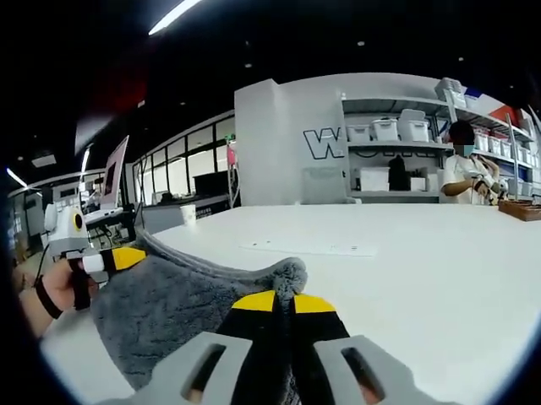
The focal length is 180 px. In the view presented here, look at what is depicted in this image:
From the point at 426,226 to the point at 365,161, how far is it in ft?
7.016

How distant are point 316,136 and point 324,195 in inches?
43.41

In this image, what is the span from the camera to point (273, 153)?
247.0 centimetres

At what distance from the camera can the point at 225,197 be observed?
8.749 ft

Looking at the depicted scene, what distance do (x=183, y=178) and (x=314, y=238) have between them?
4550mm

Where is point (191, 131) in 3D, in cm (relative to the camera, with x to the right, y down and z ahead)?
(-224.6, -201.1, 374.0)

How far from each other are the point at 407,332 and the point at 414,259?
0.186m

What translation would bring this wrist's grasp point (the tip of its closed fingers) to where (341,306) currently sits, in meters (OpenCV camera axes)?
(0.063, 0.062, 0.059)

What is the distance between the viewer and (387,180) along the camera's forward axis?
6.233ft

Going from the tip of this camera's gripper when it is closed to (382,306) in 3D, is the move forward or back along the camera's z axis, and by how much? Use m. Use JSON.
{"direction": "forward", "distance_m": 0.041}

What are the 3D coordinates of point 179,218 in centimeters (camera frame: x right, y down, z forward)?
(-126.5, 8.5, 197.1)

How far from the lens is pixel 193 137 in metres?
3.766

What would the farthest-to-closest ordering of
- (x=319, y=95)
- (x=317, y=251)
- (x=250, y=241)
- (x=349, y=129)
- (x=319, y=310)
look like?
(x=319, y=95) → (x=349, y=129) → (x=250, y=241) → (x=317, y=251) → (x=319, y=310)

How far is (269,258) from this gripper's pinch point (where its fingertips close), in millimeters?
225

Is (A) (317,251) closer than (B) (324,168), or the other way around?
(A) (317,251)

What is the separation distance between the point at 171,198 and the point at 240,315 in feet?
9.651

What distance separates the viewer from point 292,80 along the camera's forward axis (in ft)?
7.833

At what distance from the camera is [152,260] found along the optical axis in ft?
0.559

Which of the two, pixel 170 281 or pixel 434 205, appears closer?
pixel 170 281

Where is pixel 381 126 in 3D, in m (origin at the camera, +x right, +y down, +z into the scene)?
(1.091, -0.928, 1.557)

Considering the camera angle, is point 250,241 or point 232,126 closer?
point 250,241

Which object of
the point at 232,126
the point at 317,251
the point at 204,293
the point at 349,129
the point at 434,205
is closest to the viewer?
the point at 204,293

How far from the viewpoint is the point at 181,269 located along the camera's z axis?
169mm

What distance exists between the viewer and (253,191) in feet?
8.790

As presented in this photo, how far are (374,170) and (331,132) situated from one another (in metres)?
0.899

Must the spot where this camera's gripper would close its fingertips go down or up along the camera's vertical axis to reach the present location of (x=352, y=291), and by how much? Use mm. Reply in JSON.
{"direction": "down", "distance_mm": 54}

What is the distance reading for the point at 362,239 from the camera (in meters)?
0.397
